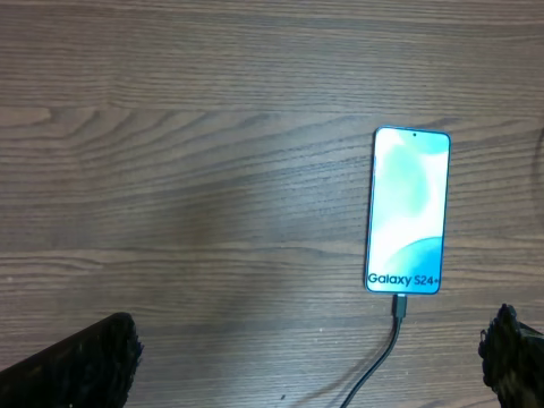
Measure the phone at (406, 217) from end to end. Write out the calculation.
Real size ~ 15.6 cm
Opposite edges: (401, 292), (413, 130)
Size in pixels = sqrt((413 - 401)**2 + (292 - 130)**2) = 162 px
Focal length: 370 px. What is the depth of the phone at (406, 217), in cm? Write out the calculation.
Depth = focal length * real size / size in pixels = 370 * 15.6 / 162 = 35.6 cm
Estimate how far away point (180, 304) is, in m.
0.33
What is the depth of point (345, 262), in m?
0.35
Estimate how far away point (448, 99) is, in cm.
36.7
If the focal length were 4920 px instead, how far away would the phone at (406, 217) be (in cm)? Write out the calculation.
Depth = focal length * real size / size in pixels = 4920 * 15.6 / 162 = 473.8 cm
